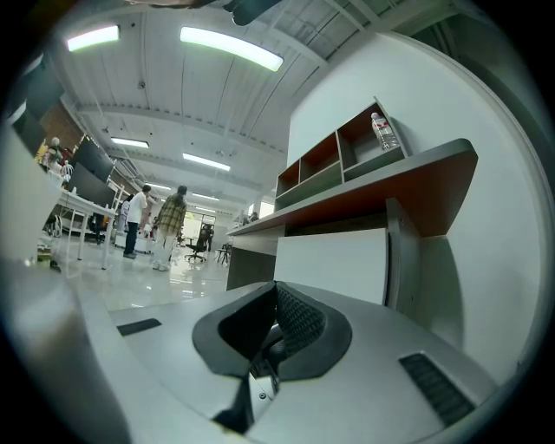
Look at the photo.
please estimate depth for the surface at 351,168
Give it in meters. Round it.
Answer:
0.47 m
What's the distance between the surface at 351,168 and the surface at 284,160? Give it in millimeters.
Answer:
2847 mm
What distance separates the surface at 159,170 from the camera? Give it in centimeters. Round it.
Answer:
367 cm
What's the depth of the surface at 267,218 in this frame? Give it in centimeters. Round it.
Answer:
28 cm
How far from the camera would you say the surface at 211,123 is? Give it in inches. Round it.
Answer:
87 in
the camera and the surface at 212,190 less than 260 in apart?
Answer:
Yes
